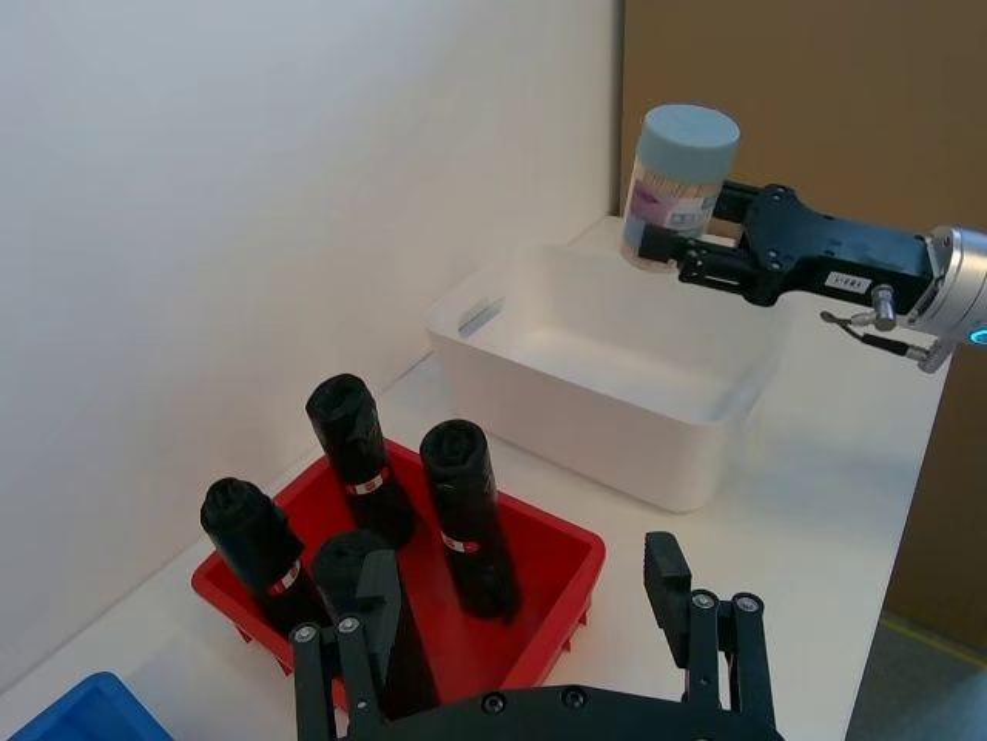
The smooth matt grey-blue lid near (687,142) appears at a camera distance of 31.1 centimetres.
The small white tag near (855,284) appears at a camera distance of 32.6 centimetres.
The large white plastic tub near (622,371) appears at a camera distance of 66.3 centimetres.
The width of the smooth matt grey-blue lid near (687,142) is 4.8 centimetres.
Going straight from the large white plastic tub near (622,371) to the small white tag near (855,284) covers 34.6 centimetres.
